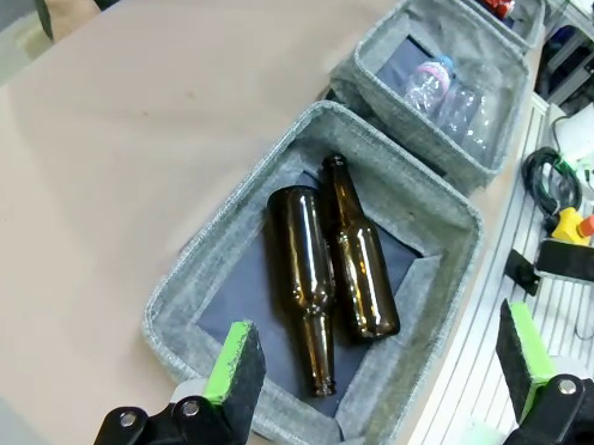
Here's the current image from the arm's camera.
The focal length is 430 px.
depth order the spot at 447,325 vs the spot at 404,16 - farther:
the spot at 404,16
depth reading for the brown bottles at 363,275:
39.5 cm
the spot at 319,318 → the brown bottles at 363,275 length:
5.8 cm
the spot at 189,129 range from camera:
46.8 cm
closest between the spot at 581,227 and the spot at 561,81:
the spot at 581,227
camera-to-spot at 319,318 distance:
37.7 cm
